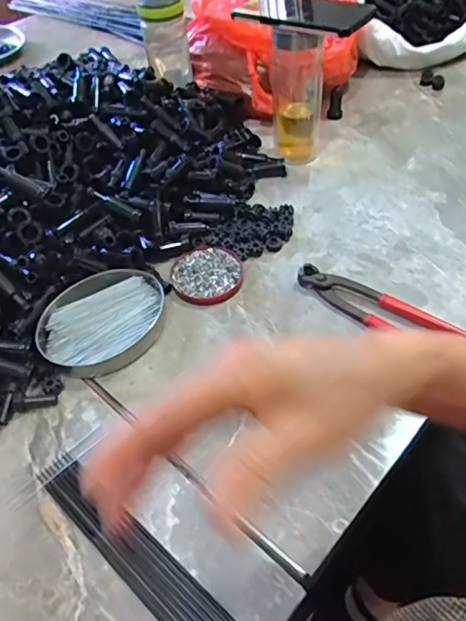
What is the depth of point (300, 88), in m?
0.63
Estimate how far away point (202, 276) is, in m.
0.56
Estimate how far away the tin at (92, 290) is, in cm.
51.9
